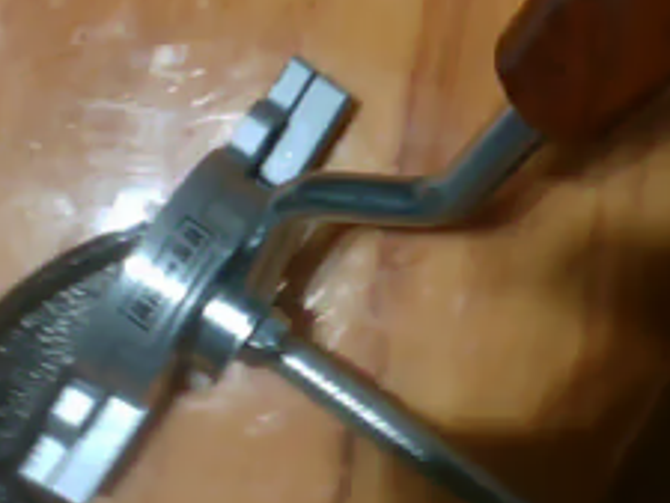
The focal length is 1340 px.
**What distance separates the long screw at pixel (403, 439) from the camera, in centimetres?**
41

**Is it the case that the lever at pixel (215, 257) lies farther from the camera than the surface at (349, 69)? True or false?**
false

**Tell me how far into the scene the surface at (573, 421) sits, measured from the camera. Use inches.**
17

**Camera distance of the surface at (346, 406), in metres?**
0.41

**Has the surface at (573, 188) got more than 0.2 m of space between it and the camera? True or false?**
true

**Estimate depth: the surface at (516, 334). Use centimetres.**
44

